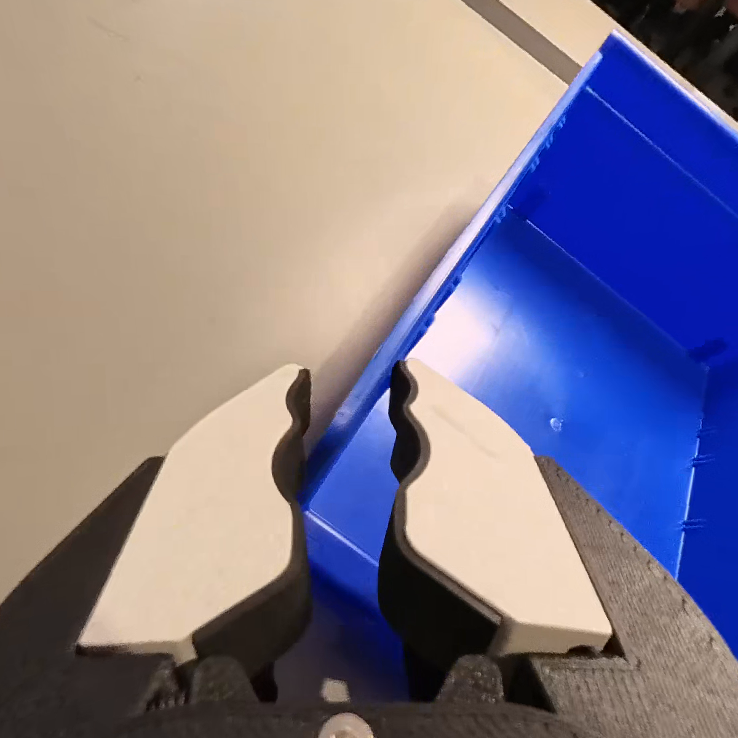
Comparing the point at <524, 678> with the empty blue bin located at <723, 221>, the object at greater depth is the empty blue bin located at <723, 221>.
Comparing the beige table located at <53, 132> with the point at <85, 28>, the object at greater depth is the point at <85, 28>.
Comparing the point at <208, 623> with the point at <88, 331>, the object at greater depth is the point at <88, 331>.
